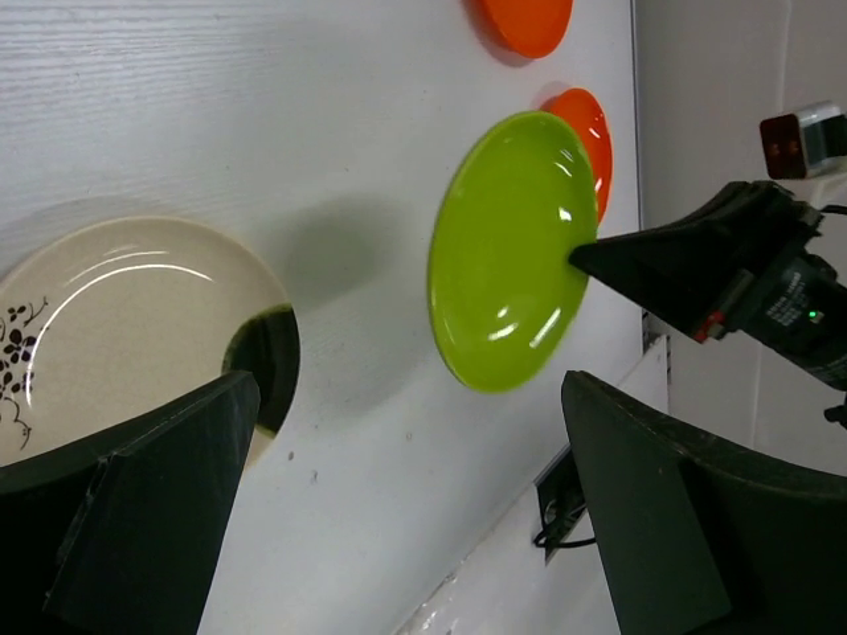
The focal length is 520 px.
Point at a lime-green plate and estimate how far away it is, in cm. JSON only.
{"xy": [519, 208], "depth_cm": 28.8}
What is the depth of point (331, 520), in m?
0.362
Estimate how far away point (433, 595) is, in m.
0.460
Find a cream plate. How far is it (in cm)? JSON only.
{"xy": [125, 316], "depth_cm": 24.6}
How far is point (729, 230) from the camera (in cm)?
29.9
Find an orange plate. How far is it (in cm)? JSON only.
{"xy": [577, 106], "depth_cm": 51.3}
